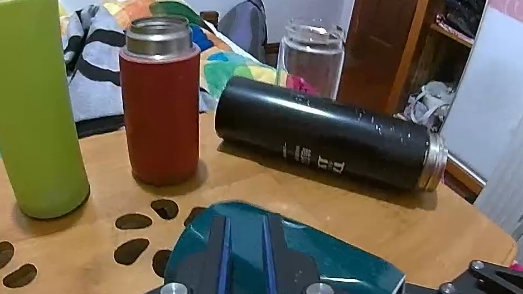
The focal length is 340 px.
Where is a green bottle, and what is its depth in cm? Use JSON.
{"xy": [14, 17], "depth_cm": 15.5}
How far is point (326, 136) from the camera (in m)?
0.29
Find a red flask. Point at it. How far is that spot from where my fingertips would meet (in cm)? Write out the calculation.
Where the fingertips would meet: at (248, 229), depth ≈ 13.1 cm
Red flask: at (160, 57), depth ≈ 22.5 cm
Ahead = object depth - fingertip depth = 22.5 - 13.1 = 9.4 cm
Right of the fingertips ≈ -6.1 cm
Down from the fingertips ≈ -9.1 cm
Distance = √(ahead² + right² + down²) = √(9.4² + (-6.1)² + (-9.1)²) = 14.4 cm
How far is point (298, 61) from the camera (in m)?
0.33
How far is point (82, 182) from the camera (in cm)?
24.4
